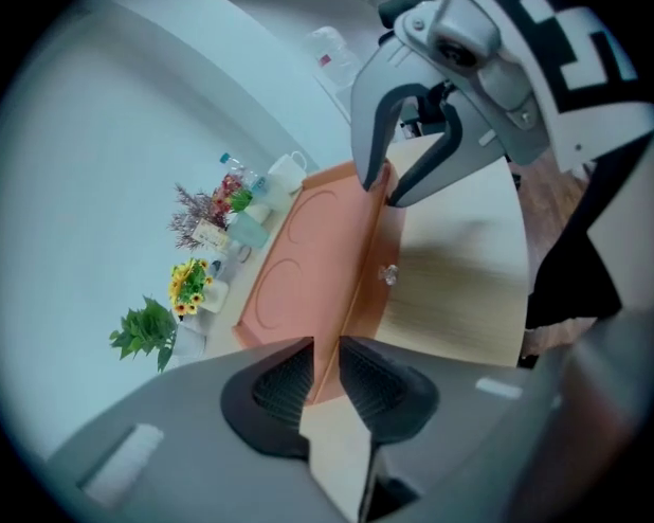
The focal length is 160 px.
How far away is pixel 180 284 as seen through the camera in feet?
1.107

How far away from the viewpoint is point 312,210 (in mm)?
198

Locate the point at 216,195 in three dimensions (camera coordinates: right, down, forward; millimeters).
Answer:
(-325, -196, 396)

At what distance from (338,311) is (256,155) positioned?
3.395 ft

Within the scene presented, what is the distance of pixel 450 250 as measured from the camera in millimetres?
142

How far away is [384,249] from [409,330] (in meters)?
0.082

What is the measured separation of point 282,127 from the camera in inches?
25.29

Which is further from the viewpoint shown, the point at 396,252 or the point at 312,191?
the point at 312,191

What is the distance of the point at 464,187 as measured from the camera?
15.5 cm

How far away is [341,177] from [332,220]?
0.071 metres

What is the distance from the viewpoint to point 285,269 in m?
0.178

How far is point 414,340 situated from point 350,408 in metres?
0.104

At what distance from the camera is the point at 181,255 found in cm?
62.3

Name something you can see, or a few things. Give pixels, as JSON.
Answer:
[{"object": "small clear knob", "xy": [387, 273]}]

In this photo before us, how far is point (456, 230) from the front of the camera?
0.144m

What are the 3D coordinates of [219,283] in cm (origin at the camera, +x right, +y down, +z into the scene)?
(-33.1, 6.7, 43.6)

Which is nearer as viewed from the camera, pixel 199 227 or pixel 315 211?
pixel 315 211

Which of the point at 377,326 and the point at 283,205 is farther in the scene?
the point at 283,205
